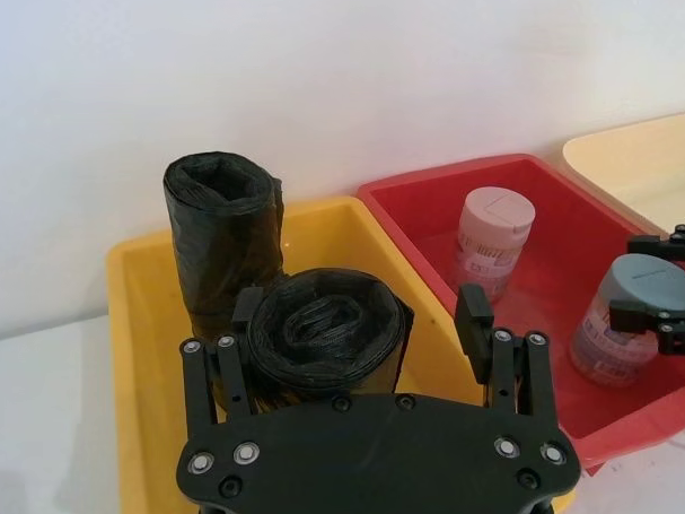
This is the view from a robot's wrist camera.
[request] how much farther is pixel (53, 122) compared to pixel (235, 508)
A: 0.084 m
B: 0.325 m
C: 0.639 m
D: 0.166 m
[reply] D: 0.166 m
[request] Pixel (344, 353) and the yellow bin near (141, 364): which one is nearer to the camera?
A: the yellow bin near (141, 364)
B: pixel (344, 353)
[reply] B: pixel (344, 353)
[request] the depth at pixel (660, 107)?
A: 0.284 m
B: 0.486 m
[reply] B: 0.486 m
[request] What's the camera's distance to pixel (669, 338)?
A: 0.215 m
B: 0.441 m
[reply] A: 0.215 m
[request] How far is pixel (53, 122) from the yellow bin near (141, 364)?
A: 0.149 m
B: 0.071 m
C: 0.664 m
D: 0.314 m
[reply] A: 0.149 m
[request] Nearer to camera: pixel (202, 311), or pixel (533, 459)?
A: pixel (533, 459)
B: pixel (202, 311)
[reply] A: pixel (533, 459)
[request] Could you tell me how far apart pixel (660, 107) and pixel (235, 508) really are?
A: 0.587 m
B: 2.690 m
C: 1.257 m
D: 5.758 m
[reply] A: 0.587 m
